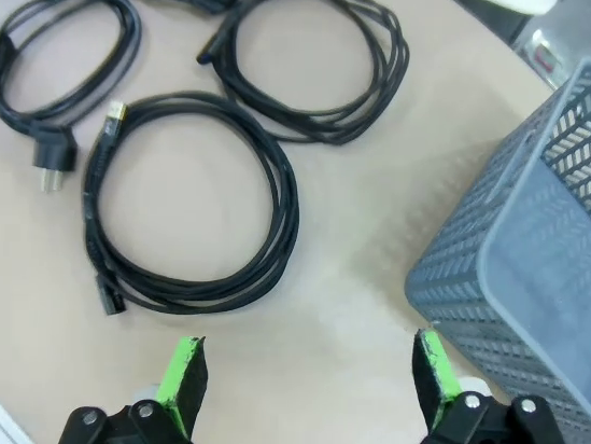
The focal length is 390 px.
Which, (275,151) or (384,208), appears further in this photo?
(384,208)

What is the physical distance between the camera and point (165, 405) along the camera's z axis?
0.314ft

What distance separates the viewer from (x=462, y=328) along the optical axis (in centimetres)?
23.0

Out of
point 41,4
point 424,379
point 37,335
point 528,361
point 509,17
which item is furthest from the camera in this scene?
point 509,17

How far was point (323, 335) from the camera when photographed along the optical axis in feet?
0.914

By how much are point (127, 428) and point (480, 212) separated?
21.2cm

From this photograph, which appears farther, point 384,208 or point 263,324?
point 384,208

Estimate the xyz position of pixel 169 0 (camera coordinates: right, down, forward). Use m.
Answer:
(-0.123, -0.216, 0.325)

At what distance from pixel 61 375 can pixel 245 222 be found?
0.191 m

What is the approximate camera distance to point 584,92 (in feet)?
0.796

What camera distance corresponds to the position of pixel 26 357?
247mm

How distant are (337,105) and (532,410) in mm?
282

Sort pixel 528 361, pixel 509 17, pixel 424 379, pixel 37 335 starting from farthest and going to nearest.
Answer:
pixel 509 17 > pixel 37 335 > pixel 528 361 > pixel 424 379

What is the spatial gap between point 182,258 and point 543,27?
1.343m

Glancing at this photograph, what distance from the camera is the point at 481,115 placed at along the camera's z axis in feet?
1.104

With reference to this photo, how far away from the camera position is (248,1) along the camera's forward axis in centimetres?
31.0

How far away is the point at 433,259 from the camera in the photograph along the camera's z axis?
258 mm

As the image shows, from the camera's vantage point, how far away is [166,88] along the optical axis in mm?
305

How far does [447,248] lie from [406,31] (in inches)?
9.23

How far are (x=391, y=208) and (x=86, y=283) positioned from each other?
0.246 metres

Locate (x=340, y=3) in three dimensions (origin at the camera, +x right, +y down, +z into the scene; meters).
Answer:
(0.042, -0.210, 0.333)

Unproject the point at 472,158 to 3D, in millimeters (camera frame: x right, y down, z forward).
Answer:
(159, -58, 326)

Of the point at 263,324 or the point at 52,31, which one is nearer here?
the point at 263,324
